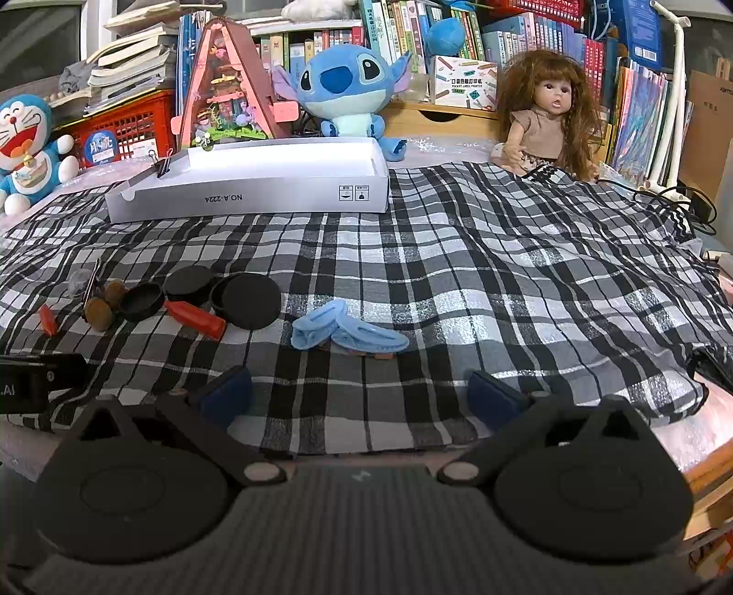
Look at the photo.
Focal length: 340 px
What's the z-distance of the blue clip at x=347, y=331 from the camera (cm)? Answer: Close to 17.2 cm.
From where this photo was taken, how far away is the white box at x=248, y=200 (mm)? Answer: Maybe 291 mm.
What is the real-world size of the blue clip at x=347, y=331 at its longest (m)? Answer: I'd say 0.034 m.
